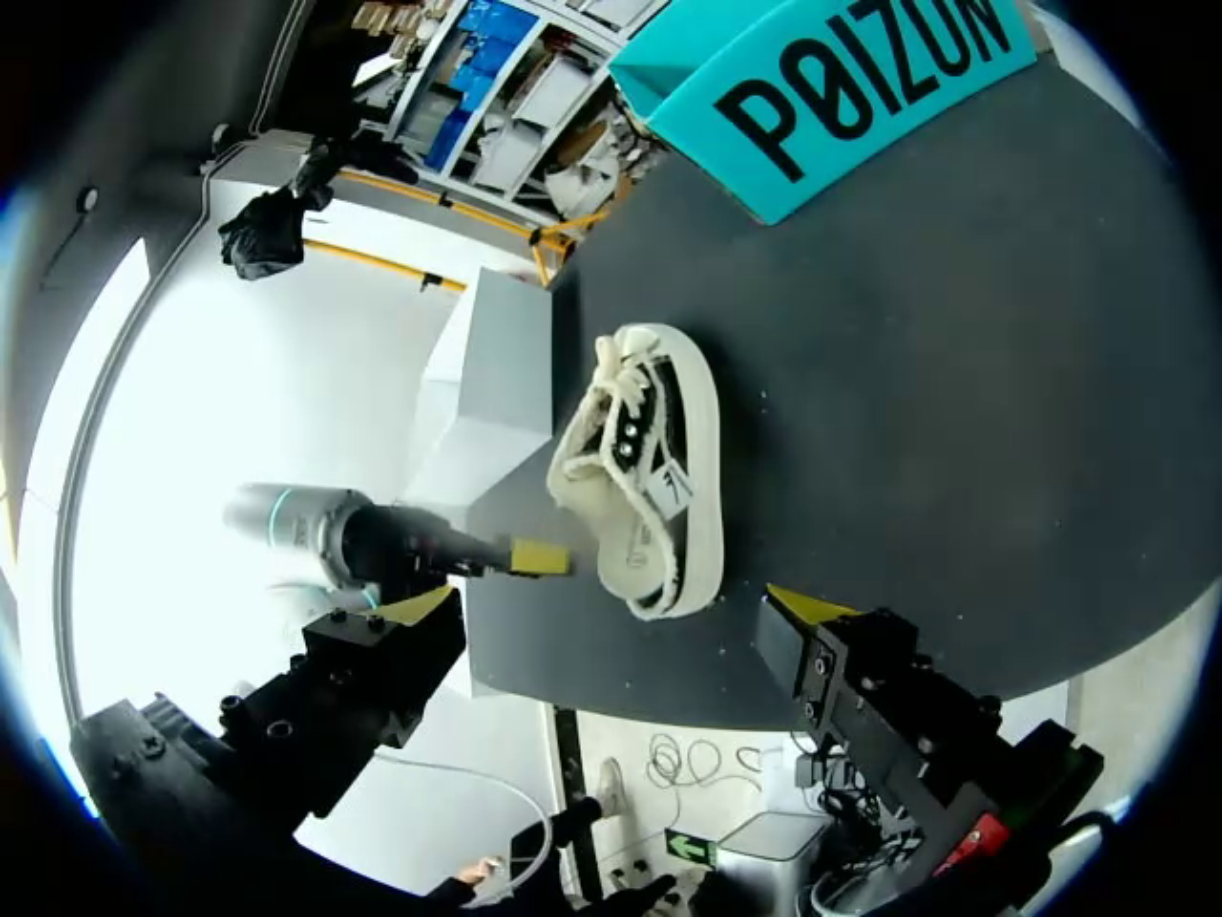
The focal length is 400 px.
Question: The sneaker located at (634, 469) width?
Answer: roughly 138mm

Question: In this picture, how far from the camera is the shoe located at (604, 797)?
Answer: It's 1210mm away.

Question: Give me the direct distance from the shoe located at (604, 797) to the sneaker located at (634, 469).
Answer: I'd say 1689mm.

